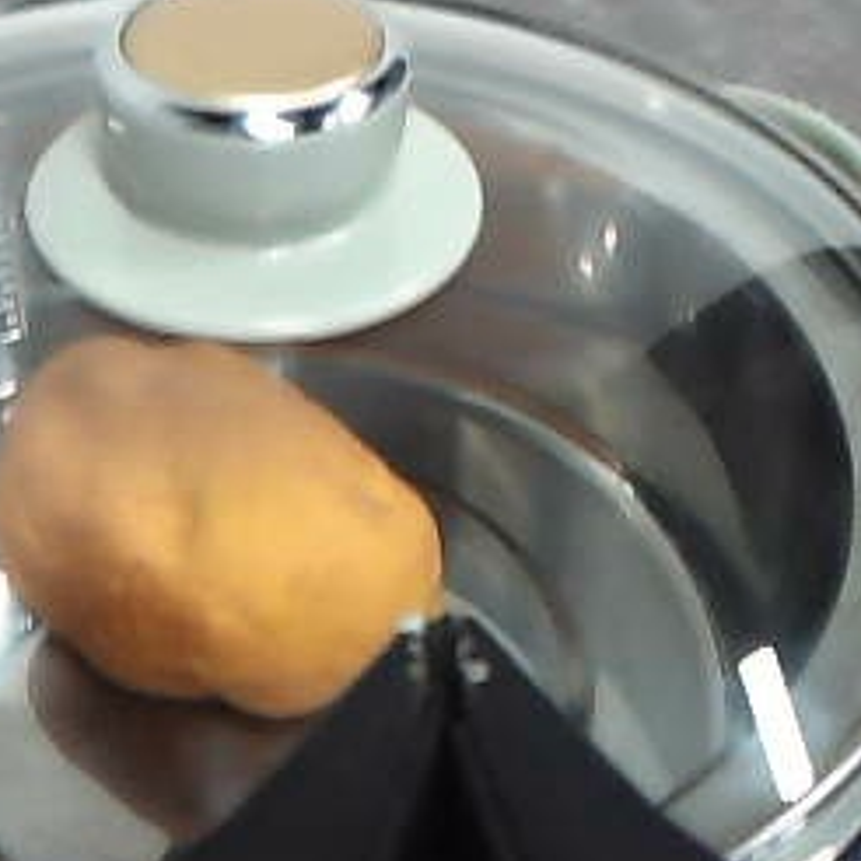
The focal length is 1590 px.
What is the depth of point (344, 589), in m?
0.293
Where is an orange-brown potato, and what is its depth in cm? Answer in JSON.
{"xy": [215, 523], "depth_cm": 29.0}
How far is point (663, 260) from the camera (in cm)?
33.0
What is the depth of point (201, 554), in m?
0.287
